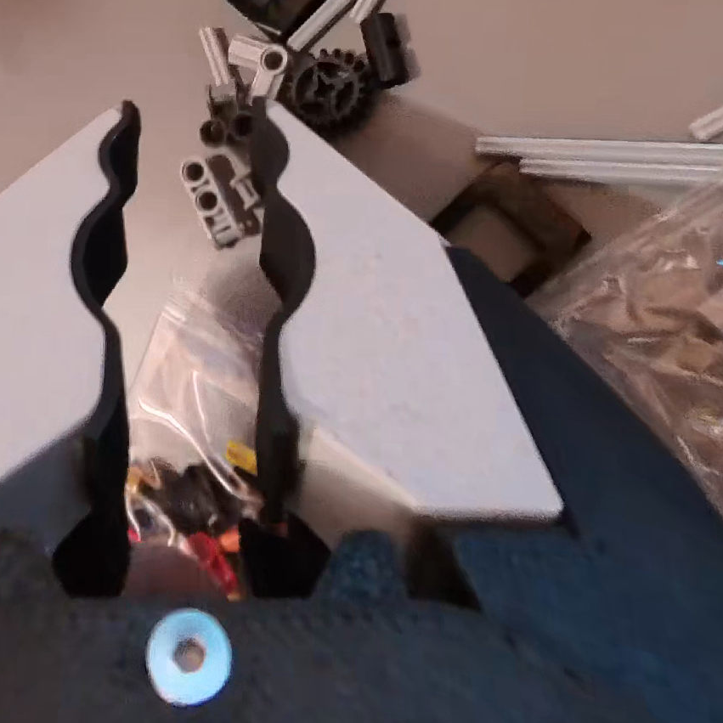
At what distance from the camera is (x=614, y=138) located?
153mm

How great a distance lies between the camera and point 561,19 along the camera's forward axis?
149mm

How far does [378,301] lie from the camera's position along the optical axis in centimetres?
8.9

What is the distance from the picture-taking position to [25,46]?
164 mm

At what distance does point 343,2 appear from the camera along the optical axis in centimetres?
15.0

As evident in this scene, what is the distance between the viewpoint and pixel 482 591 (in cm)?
6.7

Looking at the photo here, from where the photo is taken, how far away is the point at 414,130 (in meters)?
0.157

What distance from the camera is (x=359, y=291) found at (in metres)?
0.090

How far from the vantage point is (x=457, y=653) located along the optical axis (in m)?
0.059
